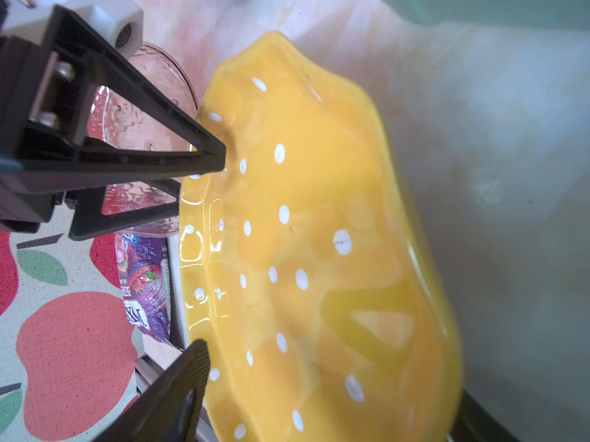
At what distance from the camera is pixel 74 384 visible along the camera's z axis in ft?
1.238

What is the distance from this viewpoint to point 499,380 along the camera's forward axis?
0.260ft

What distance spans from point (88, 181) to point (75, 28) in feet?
0.185

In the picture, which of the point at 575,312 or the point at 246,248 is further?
the point at 246,248

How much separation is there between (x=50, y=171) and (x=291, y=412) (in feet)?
0.479

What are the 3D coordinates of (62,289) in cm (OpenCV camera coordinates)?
(-33.7, 9.3, 37.3)

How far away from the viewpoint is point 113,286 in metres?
0.414

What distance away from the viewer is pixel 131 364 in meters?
0.428

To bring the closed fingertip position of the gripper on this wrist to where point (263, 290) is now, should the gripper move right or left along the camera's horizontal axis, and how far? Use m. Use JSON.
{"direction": "left", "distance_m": 0.020}

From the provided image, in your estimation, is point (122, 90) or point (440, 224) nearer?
point (440, 224)

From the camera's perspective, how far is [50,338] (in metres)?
0.361

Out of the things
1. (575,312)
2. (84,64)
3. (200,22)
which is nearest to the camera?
(575,312)

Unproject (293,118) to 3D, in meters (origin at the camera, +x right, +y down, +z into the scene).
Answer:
(-0.001, -0.043, 0.109)

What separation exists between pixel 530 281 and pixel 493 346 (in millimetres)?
23

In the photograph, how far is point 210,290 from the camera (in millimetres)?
185

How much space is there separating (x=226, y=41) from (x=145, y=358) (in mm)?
471

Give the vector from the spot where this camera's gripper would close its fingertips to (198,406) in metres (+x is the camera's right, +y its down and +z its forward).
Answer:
(-0.038, 0.019, 0.000)

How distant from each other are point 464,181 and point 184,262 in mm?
175

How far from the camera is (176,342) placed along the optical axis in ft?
0.883

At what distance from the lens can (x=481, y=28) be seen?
0.242 ft

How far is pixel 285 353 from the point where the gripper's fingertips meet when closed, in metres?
0.044

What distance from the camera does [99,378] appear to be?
398 mm

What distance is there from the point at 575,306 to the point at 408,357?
0.047 meters

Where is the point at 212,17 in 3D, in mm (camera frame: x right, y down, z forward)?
(-63, -146, 185)

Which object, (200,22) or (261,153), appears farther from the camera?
(200,22)

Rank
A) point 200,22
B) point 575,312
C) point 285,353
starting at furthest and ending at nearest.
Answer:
point 200,22 > point 285,353 > point 575,312

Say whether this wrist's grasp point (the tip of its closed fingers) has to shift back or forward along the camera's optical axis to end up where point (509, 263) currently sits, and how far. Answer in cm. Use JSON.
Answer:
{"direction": "back", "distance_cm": 2.1}
